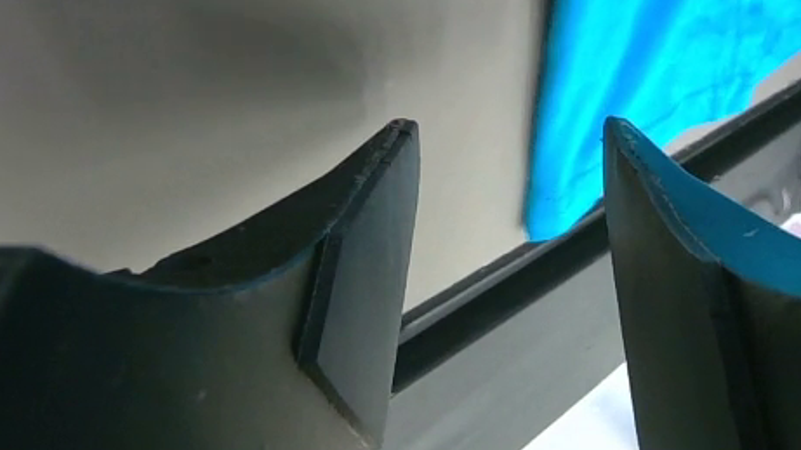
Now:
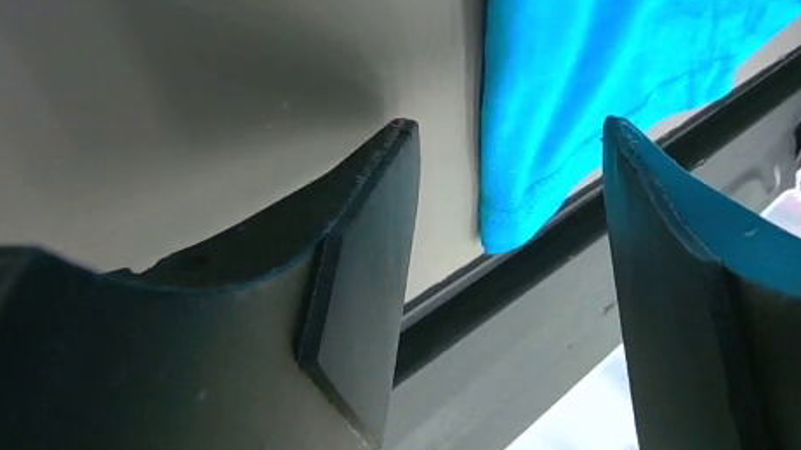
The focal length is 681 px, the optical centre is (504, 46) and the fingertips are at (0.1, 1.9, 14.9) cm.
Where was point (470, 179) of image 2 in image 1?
[519, 169]
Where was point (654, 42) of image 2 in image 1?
[684, 55]
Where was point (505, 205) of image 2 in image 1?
[551, 194]
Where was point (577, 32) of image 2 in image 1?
[621, 40]
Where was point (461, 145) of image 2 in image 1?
[515, 134]
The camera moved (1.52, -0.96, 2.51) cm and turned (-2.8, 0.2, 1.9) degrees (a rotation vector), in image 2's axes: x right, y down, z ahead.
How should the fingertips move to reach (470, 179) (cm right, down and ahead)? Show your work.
In image 1: (519, 169)
Lens distortion: small
Without the rotation = (519, 169) rotated by (2.8, -0.2, -1.9) degrees = (520, 134)
Disparity in x = 520 - 470 = 50 px
Pixels from centre = 520 - 504 = 16 px
Depth = (focal length * move right - pixels from centre * move ahead) / disparity = (681 * 1.52 - 16 * 2.51) / 50 = (1035.12 - 40.16) / 50 = 994.96 / 50 = 19.9 cm
Right of the camera = (x - centre x) * depth / focal length = (470 - 504) * 19.9 / 681 = -1.0 cm
Down from the camera = (y - centre y) * depth / focal length = (179 - 46) * 19.9 / 681 = 3.9 cm
Offset = (right, down, depth) - fingertips = (-1.0, 3.9, 19.9) - (0.1, 1.9, 14.9) = (-1.1, 2.0, 5.0) cm
Would the fingertips close on that exact spot? no
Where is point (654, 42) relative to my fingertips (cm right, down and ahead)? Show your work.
In image 1: (684, 55)
Lens distortion: small
Without the rotation = (684, 55) rotated by (2.8, -0.2, -1.9) degrees = (681, 16)
Disparity in x = 681 - 654 = 27 px
Pixels from centre = 681 - 504 = 177 px
Depth = (focal length * move right - pixels from centre * move ahead) / disparity = (681 * 1.52 - 177 * 2.51) / 27 = (1035.12 - 444.27) / 27 = 590.85 / 27 = 21.9 cm
Right of the camera = (x - centre x) * depth / focal length = (654 - 504) * 21.9 / 681 = 4.8 cm
Down from the camera = (y - centre y) * depth / focal length = (42 - 46) * 21.9 / 681 = -0.1 cm
Offset = (right, down, depth) - fingertips = (4.8, -0.1, 21.9) - (0.1, 1.9, 14.9) = (4.7, -2.0, 7.0) cm
Would the fingertips close on that exact spot? no
